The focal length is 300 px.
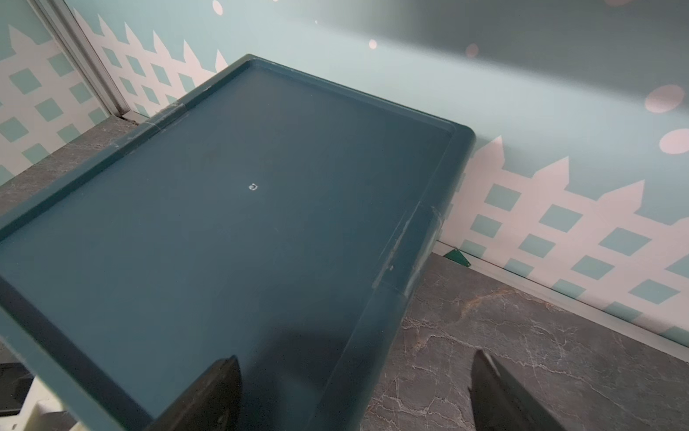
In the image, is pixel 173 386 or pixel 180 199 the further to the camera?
pixel 180 199

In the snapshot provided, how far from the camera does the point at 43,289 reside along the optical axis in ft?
0.409

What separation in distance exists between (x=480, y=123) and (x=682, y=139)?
15.0 cm

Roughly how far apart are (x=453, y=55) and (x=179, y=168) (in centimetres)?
24.5

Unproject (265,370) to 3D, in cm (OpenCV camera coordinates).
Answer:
(-2.8, 5.2, 10.6)

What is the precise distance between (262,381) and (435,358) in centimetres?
26.4

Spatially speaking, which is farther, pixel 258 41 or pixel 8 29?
pixel 8 29

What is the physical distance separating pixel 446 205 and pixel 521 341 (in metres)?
0.258

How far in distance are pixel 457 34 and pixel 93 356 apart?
31.1 centimetres

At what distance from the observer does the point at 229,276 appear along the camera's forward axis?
5.13 inches

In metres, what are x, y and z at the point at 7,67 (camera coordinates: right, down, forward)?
(-0.523, -0.213, 0.468)

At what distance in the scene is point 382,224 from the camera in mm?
146

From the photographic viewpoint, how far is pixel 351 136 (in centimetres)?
18.6

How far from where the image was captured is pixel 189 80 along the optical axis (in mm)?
470

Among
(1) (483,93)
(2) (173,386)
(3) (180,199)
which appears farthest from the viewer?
(1) (483,93)

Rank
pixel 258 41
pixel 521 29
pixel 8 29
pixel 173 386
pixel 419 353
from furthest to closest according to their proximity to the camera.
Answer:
1. pixel 8 29
2. pixel 258 41
3. pixel 419 353
4. pixel 521 29
5. pixel 173 386

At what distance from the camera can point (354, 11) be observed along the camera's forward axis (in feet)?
0.940

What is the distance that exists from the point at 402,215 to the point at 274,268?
0.219ft

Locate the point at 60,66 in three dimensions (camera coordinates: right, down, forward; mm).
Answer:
(-494, -242, 523)

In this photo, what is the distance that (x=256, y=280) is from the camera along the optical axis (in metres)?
0.129

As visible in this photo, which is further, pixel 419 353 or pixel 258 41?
pixel 258 41

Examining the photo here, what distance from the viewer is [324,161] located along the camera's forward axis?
0.173 metres

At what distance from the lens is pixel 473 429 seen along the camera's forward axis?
0.279 meters
